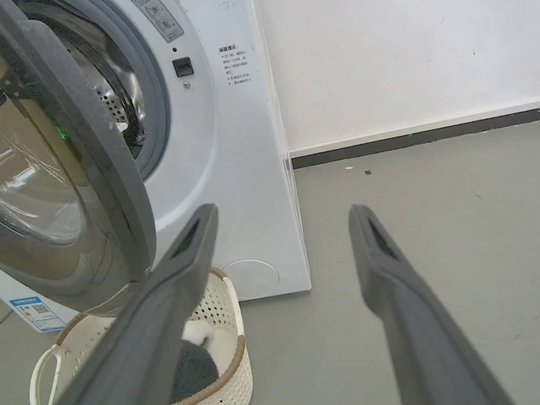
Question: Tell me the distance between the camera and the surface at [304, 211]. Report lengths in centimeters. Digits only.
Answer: 90.2

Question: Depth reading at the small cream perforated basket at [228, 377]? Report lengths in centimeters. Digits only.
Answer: 42.6

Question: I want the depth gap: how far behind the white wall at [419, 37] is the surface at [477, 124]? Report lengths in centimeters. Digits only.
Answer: 14.3

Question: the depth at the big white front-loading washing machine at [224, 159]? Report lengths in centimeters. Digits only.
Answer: 48.0

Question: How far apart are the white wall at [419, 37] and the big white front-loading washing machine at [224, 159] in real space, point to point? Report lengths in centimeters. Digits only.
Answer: 70.9

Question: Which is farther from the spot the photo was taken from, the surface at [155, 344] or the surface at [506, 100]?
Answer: surface at [506, 100]

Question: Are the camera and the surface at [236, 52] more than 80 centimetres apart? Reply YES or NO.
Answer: NO

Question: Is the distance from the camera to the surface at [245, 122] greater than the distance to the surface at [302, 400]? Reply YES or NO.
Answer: NO

